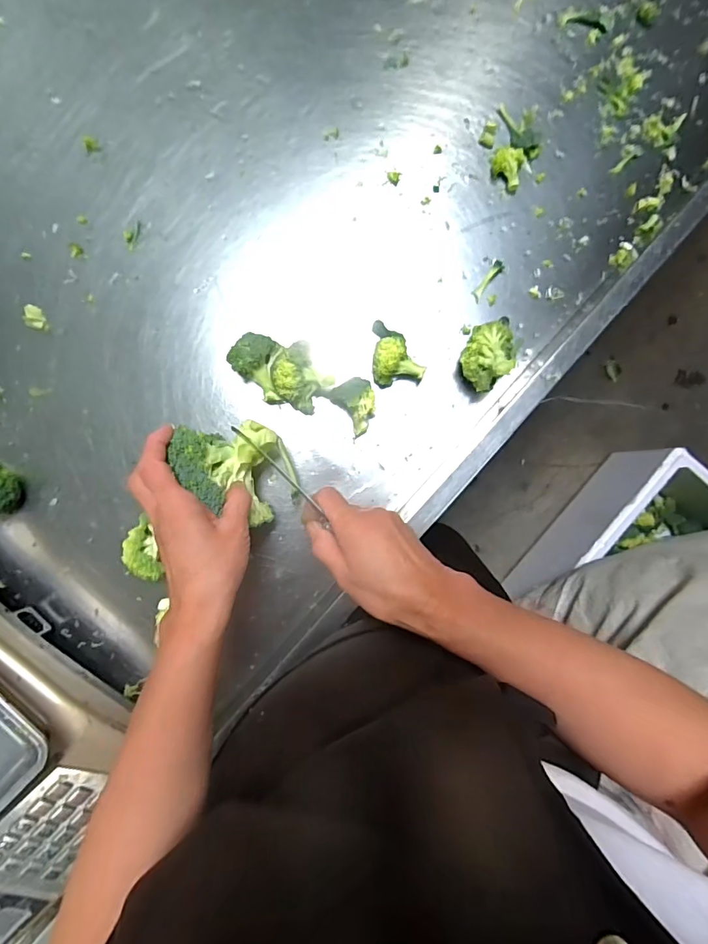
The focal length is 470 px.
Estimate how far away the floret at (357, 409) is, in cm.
45.7
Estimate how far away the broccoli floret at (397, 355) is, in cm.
45.9
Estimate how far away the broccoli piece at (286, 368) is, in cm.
44.9
